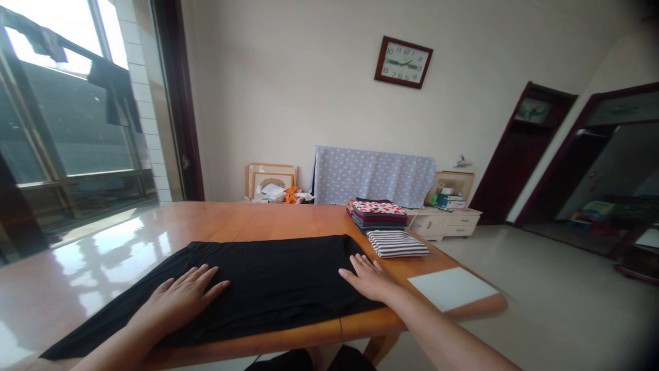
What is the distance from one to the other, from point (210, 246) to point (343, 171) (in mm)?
1248

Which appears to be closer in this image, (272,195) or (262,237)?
(262,237)

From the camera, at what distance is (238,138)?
1.665 m

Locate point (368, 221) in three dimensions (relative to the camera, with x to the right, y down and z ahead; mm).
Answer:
(152, 167, 669)

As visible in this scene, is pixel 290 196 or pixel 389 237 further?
pixel 290 196

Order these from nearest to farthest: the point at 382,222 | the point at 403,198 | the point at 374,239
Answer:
the point at 374,239
the point at 382,222
the point at 403,198

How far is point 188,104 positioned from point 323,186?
1.259 m

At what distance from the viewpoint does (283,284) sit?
39.1 centimetres

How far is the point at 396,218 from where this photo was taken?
0.676 metres

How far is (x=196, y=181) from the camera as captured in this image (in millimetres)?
1403

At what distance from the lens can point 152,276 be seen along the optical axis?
398 mm

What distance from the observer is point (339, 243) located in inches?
23.09

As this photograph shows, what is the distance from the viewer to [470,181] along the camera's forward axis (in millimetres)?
2395

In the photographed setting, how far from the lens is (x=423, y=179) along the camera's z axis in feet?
6.104

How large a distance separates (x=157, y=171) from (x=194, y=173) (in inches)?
11.79

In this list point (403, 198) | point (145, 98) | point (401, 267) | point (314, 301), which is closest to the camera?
point (314, 301)

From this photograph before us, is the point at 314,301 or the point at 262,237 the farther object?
the point at 262,237

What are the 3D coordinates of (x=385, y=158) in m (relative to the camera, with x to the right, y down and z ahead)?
(0.539, -0.420, 1.633)

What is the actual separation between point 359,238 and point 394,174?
51.47 inches

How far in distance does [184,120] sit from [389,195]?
77.11 inches

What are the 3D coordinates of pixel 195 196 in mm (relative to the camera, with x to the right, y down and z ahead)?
(-1186, 67, 1437)

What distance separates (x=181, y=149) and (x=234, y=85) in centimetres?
84.9

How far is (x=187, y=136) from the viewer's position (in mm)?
1232
